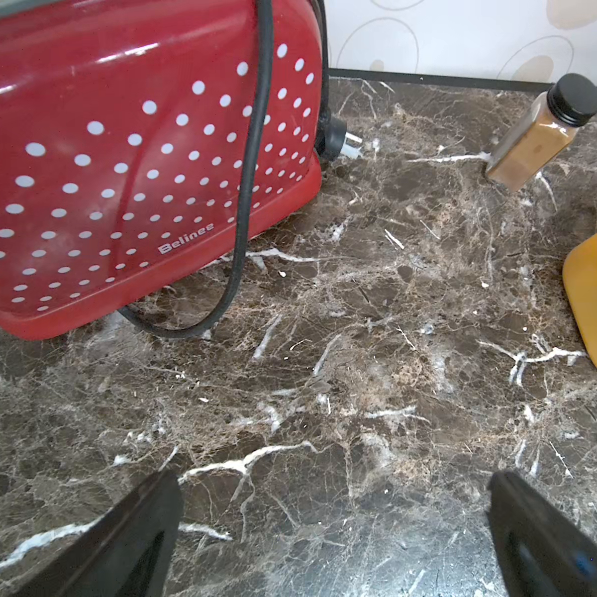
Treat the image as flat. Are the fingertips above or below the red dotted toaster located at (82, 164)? below
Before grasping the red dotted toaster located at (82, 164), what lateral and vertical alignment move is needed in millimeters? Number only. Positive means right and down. -114, -70
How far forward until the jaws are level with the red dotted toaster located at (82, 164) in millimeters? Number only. 99
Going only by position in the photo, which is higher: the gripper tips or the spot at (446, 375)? the spot at (446, 375)
